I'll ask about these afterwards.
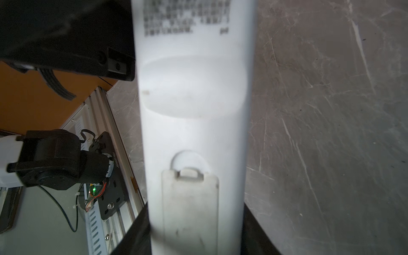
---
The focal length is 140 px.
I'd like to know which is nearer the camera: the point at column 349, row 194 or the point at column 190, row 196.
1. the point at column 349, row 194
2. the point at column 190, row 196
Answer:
2
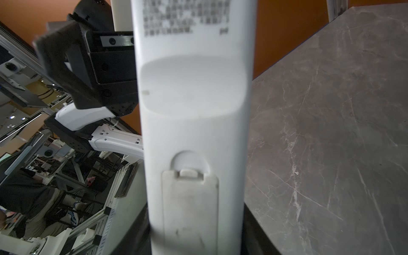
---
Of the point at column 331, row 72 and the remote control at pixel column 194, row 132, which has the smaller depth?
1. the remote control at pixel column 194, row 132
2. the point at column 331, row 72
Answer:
1
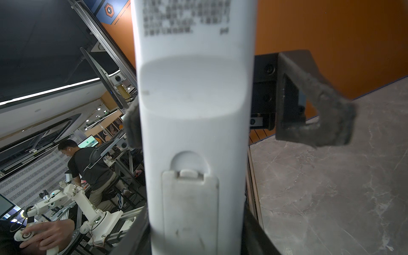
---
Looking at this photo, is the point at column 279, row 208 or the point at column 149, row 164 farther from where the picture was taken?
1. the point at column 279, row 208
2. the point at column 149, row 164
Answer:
1
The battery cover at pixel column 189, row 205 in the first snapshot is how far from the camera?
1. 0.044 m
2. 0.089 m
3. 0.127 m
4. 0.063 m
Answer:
4
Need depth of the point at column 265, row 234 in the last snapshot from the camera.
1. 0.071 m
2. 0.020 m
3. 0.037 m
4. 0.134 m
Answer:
1
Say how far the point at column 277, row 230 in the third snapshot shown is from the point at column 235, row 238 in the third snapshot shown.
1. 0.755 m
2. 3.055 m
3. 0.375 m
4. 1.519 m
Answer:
3
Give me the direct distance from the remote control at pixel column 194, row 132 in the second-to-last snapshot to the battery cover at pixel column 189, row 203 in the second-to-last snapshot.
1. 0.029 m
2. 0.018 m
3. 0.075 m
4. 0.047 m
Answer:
1
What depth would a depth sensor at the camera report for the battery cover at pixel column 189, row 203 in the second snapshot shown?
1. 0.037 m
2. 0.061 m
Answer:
2
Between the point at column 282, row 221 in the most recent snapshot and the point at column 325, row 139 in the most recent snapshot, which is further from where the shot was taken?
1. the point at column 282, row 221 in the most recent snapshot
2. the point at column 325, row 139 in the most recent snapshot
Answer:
1
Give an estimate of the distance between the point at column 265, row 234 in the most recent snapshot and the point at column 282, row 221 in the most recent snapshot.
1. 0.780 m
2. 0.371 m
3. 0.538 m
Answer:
2
